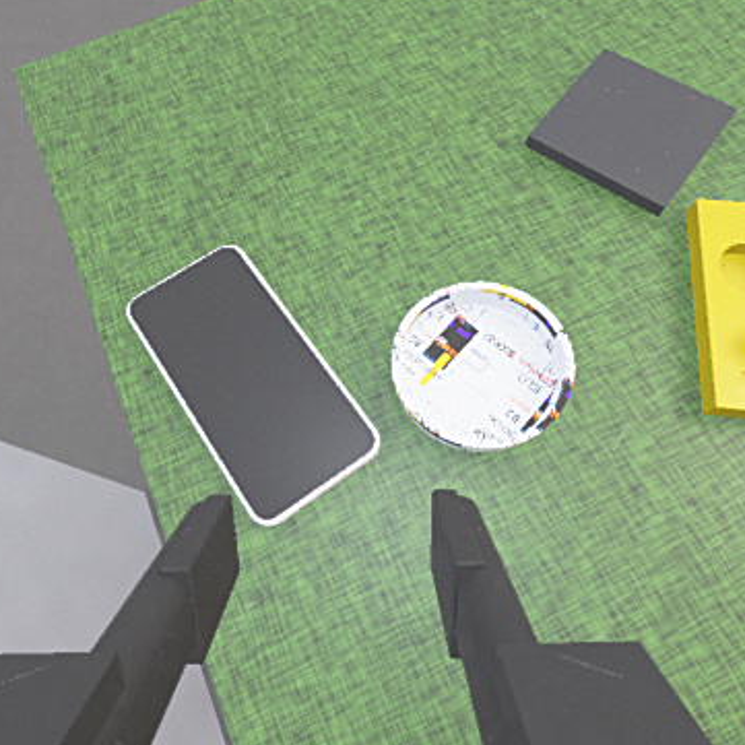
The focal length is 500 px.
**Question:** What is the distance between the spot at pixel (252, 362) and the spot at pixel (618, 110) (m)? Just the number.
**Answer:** 0.258

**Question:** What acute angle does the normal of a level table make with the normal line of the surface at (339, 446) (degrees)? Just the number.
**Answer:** 0

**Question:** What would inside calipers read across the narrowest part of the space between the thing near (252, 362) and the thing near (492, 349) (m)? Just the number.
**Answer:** 0.017

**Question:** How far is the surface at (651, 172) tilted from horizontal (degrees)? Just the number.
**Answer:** 0

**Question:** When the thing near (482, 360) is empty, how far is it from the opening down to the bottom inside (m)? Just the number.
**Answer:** 0.013

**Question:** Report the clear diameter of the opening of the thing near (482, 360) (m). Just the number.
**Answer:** 0.078

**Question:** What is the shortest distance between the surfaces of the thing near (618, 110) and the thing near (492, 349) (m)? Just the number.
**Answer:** 0.097

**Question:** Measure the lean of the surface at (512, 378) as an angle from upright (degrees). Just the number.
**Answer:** 90

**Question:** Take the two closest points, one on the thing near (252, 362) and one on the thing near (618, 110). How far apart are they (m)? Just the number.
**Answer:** 0.174

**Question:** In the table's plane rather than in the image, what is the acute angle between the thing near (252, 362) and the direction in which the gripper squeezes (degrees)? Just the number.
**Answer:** 56

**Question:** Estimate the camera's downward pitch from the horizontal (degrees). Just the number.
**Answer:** 67

